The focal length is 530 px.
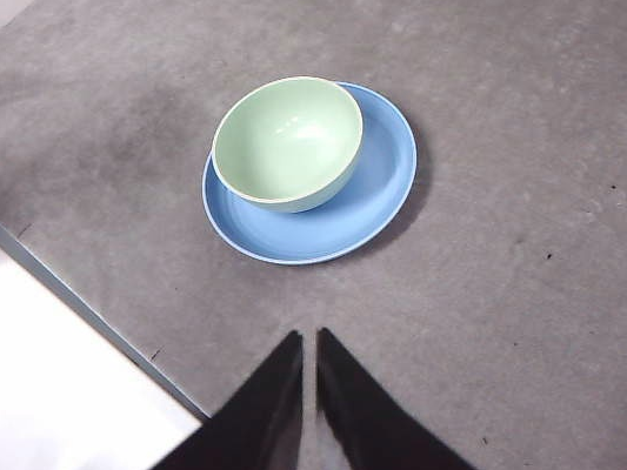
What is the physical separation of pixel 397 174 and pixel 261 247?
0.447 ft

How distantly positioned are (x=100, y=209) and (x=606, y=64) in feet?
1.661

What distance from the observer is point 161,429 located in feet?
1.385

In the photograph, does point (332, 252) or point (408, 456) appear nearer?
point (408, 456)

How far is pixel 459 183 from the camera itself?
0.462 m

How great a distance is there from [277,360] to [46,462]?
417 millimetres

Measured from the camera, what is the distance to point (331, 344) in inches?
4.45

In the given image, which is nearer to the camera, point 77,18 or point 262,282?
point 262,282

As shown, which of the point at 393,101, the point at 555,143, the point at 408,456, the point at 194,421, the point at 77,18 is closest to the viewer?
the point at 408,456

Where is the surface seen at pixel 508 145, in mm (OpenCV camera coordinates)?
(172, -79, 468)

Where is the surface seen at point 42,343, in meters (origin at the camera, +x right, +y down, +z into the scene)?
(-0.245, 0.098, 0.483)

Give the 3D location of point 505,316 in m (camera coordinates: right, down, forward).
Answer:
(0.143, 0.061, 0.401)

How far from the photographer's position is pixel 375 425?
0.081 meters

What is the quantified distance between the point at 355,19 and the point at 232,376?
405 millimetres

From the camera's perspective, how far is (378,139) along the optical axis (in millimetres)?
487

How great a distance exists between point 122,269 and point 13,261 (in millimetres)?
128

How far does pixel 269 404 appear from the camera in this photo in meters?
0.088

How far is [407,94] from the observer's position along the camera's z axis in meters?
0.522

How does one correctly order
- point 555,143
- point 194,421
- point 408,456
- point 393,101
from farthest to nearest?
1. point 393,101
2. point 555,143
3. point 194,421
4. point 408,456

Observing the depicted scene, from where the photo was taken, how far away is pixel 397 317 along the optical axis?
41.9cm

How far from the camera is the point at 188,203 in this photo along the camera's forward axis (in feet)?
1.715

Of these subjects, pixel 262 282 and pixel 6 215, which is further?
pixel 6 215
